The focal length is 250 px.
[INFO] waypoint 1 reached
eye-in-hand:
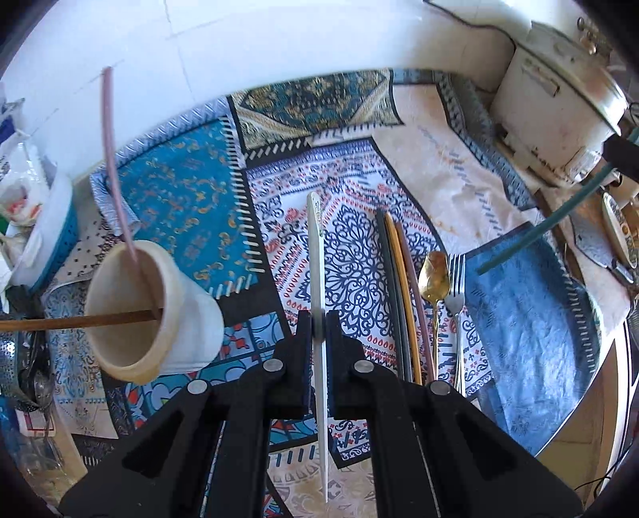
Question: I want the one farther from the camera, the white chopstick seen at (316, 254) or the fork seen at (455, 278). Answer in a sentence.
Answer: Of the white chopstick seen at (316, 254) and the fork seen at (455, 278), the one with the larger depth is the fork.

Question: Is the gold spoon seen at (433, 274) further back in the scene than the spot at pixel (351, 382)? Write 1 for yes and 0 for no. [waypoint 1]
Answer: 1

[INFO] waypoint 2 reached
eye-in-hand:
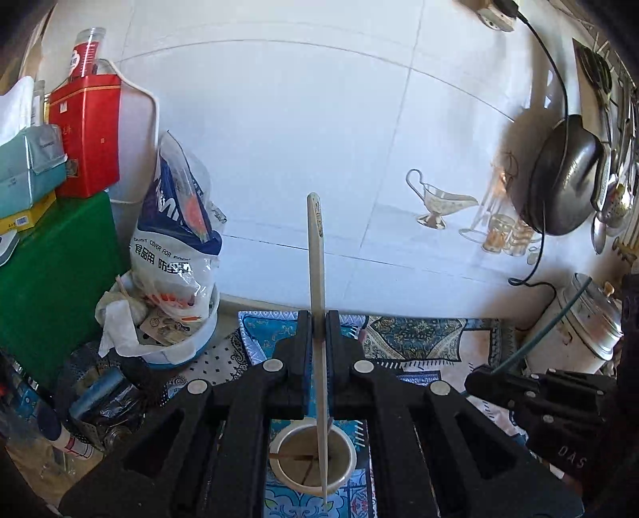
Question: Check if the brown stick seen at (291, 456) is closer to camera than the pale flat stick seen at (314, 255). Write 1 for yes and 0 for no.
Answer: 0

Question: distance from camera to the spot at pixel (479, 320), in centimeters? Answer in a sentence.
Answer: The spot at pixel (479, 320) has a depth from the camera of 46.9cm.

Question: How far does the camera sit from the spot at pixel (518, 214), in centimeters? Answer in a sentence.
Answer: From the lens, the spot at pixel (518, 214) is about 33.0cm away.

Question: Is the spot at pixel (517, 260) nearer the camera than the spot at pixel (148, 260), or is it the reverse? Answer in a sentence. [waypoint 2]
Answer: Checking the spot at pixel (517, 260) against the spot at pixel (148, 260), the one with less depth is the spot at pixel (148, 260).

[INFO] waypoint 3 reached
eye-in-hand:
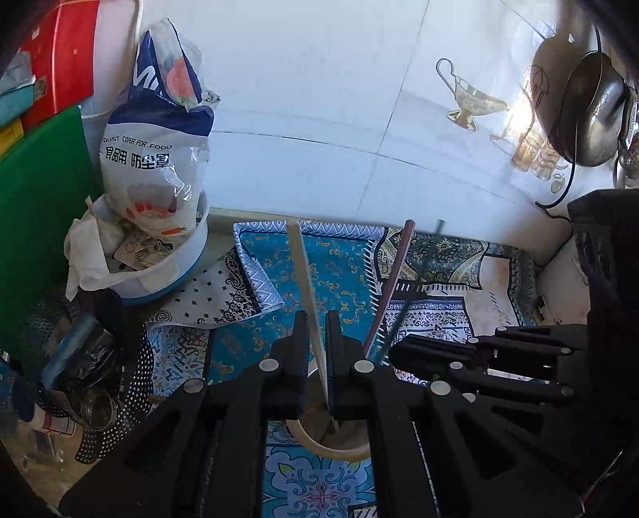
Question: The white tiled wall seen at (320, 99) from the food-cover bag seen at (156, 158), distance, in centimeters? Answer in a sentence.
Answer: A straight line from the white tiled wall seen at (320, 99) to the food-cover bag seen at (156, 158) would be 19.1cm long.

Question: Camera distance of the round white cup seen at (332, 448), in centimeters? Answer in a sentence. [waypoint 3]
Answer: The camera's distance to the round white cup seen at (332, 448) comes out to 14.3cm.

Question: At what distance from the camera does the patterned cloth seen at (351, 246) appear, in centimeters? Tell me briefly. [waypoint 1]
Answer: The depth of the patterned cloth seen at (351, 246) is 23.7cm.

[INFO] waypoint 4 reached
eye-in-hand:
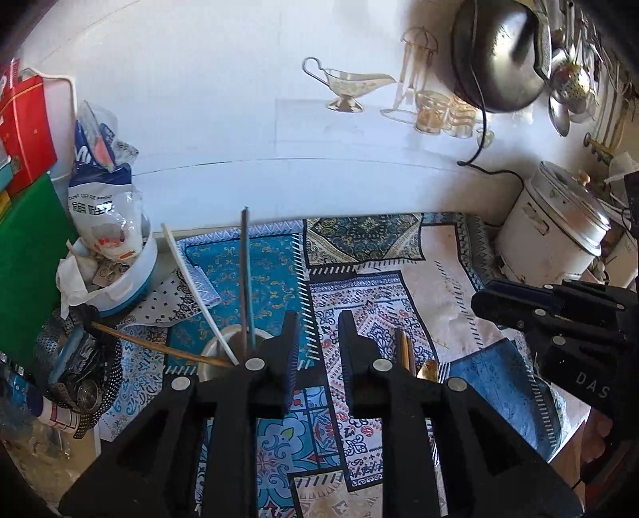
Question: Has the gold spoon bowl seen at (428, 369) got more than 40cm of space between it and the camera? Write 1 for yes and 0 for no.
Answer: 0

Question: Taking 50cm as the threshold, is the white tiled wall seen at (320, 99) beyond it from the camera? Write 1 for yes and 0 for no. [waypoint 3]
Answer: 0

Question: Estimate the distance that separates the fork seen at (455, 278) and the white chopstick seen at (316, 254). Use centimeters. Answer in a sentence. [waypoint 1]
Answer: As the crow flies, the fork seen at (455, 278) to the white chopstick seen at (316, 254) is 16.7cm.

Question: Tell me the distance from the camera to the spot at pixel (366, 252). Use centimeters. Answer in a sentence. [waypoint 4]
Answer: Seen from the camera, the spot at pixel (366, 252) lies at a depth of 47.6cm.

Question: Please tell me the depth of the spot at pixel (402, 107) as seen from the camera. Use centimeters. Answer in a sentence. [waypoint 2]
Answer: The estimated depth of the spot at pixel (402, 107) from the camera is 26.0cm.

